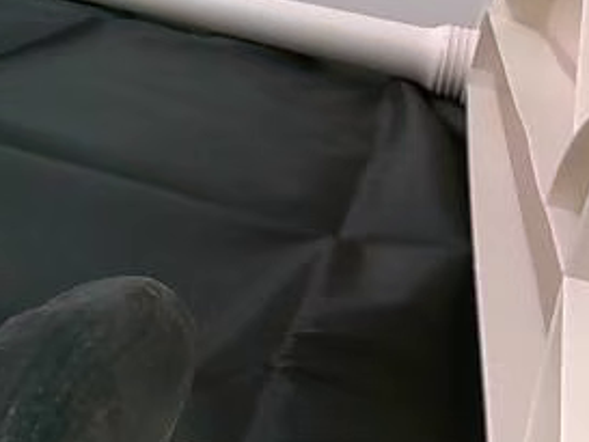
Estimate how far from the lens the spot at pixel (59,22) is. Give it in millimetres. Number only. 548
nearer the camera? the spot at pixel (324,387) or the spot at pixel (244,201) spot at pixel (324,387)
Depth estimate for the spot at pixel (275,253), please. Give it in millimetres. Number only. 334
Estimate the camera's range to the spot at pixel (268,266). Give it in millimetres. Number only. 321
